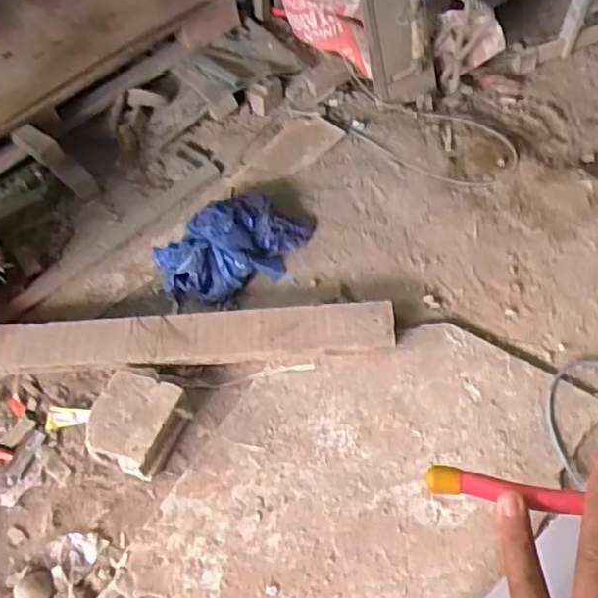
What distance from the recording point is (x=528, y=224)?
1.759 metres

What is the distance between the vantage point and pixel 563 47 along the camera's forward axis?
227.2cm

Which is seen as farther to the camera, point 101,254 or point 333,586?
point 101,254

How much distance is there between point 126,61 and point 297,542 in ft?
5.398

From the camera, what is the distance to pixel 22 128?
6.685ft

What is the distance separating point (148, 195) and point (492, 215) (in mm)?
987

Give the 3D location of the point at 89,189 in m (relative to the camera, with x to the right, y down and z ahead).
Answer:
(-0.629, -0.328, 1.972)

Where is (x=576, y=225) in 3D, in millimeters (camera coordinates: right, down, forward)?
(735, -193, 1738)

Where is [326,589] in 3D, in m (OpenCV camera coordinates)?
(0.054, 0.557, 1.261)

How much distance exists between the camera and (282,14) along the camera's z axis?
2.288 meters

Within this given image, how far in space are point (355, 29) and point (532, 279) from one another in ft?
3.211

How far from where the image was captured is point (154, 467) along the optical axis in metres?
1.402

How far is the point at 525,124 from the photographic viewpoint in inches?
81.34

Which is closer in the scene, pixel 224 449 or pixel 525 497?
pixel 525 497

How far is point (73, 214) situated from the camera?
205.6 cm

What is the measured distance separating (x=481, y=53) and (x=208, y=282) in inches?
48.46

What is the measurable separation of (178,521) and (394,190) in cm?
104.7

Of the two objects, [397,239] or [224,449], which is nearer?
[224,449]

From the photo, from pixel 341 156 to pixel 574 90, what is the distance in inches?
34.58

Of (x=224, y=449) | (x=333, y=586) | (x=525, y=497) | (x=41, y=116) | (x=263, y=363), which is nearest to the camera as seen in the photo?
(x=525, y=497)

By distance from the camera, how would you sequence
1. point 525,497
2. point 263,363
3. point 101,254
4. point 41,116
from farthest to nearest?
point 41,116 > point 101,254 > point 263,363 > point 525,497

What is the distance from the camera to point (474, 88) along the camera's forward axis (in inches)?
85.43

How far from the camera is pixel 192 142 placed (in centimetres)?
202.5
